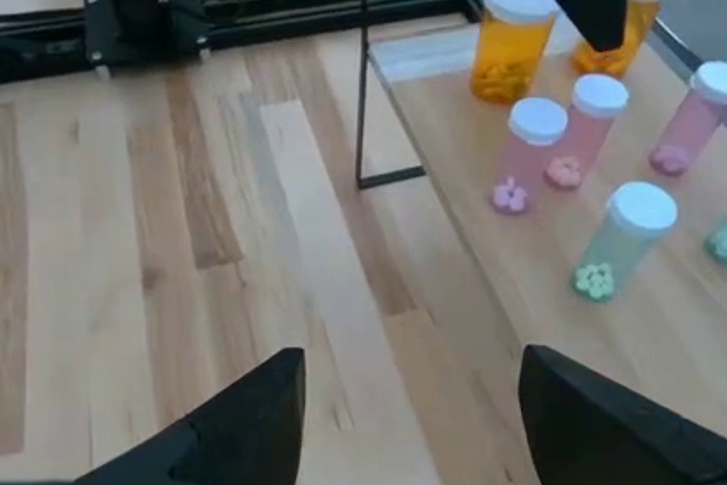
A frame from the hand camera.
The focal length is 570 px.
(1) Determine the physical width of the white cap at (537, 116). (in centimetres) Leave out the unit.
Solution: 2.7
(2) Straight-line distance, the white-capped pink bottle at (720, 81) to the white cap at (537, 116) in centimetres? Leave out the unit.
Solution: 10.4
